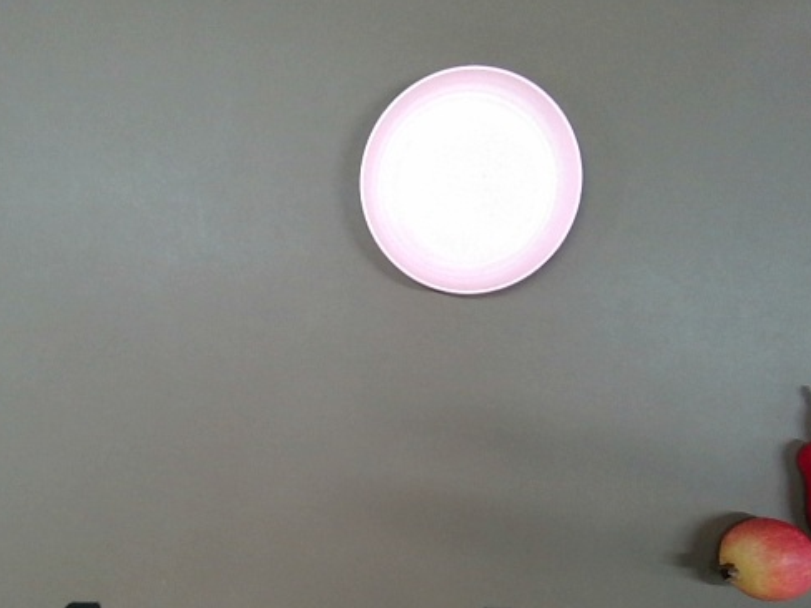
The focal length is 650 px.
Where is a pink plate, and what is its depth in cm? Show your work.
Location: (471, 180)
Endpoints: (471, 67), (471, 294)
Apparent span = 294 − 67 = 227 px
True span ≈ 20.1 cm
Distance = focal length × true span ÷ apparent span = 650 × 20.1 ÷ 227 = 57.6 cm
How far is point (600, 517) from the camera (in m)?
0.646
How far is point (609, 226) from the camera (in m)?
0.605
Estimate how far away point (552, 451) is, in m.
0.638
